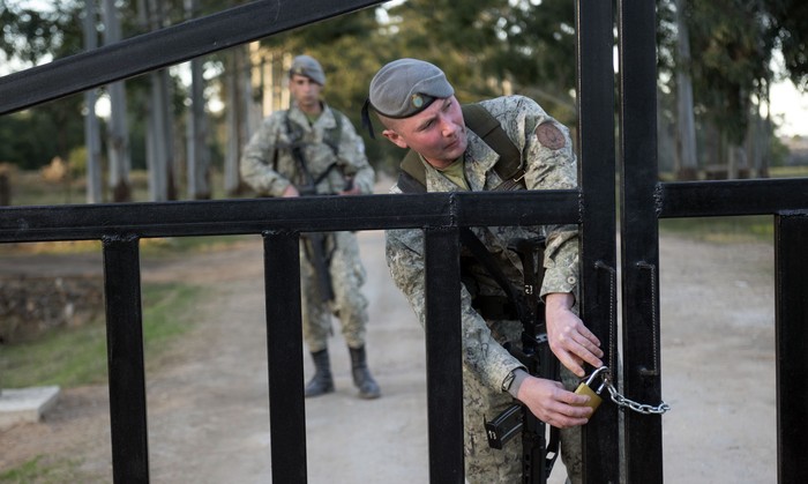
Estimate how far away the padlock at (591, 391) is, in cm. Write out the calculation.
Opposite edges: (578, 394), (606, 367)
Actual size ≈ 9.1 cm
Size in pixels = √((606 − 578)² + (394 − 367)²) = 39 px
Focal length ≈ 970 px
Depth = focal length × actual size / size in pixels = 970 × 9.1 / 39 = 226.3 cm
